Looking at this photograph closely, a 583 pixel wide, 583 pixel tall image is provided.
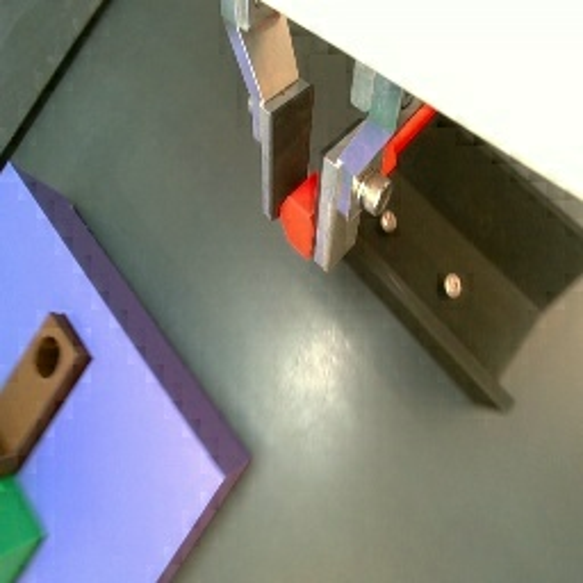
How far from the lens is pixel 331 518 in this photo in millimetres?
229

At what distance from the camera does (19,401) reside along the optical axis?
0.702 ft

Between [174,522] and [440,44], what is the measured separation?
204 millimetres

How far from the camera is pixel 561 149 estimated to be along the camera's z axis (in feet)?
0.194

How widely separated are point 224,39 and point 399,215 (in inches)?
7.14

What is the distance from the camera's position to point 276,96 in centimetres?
13.1

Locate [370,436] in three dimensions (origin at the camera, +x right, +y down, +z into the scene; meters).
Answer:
(0.055, 0.069, 0.231)

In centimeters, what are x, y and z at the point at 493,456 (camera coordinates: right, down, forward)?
(12.7, 7.4, 21.5)

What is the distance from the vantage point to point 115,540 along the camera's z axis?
201mm

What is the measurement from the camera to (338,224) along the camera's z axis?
5.02 inches

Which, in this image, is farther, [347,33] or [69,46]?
[69,46]

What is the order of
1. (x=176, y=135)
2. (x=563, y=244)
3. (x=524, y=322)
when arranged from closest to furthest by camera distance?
(x=563, y=244), (x=524, y=322), (x=176, y=135)

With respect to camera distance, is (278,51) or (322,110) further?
(322,110)

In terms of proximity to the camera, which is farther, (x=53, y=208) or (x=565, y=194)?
(x=53, y=208)

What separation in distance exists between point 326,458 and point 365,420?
0.105ft

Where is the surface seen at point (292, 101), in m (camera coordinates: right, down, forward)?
(0.003, -0.054, 0.134)

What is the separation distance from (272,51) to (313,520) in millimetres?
206

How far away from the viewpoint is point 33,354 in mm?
217

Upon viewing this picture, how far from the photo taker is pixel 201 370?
26.0 cm

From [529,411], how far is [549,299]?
52 mm

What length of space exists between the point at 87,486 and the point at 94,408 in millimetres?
34

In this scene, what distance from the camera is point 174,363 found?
0.245m

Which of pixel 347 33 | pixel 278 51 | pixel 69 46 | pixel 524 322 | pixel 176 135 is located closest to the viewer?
pixel 347 33
